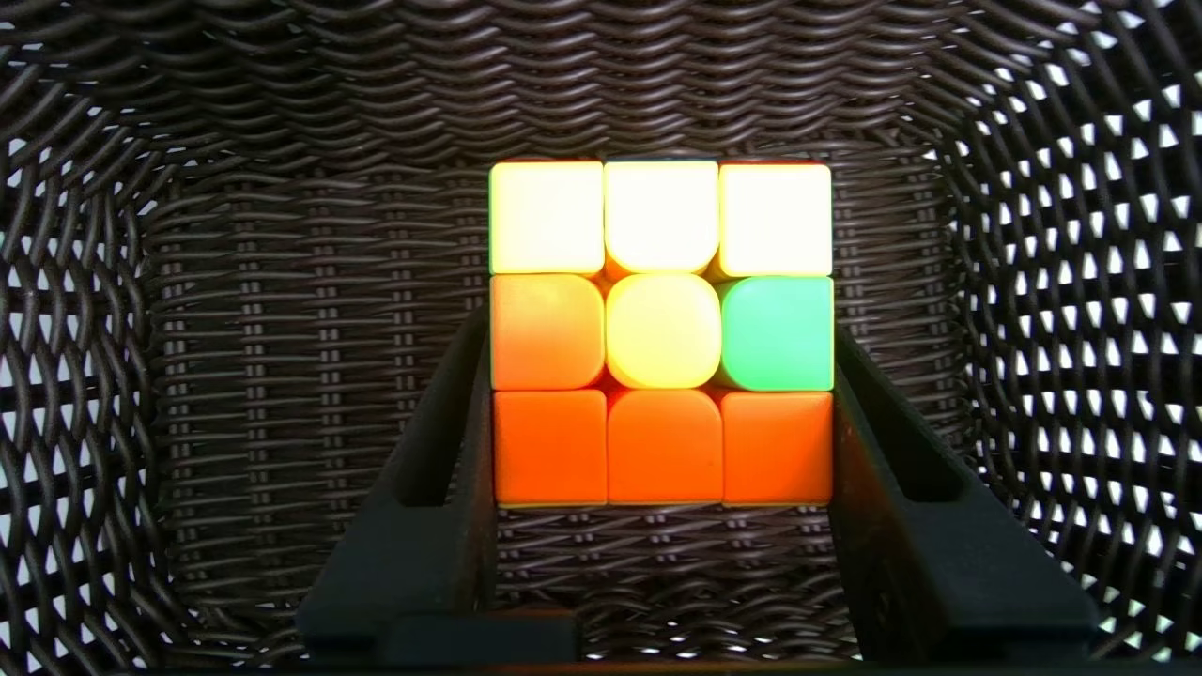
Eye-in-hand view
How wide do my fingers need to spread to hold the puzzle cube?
0.8 inches

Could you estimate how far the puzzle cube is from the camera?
4.2 inches

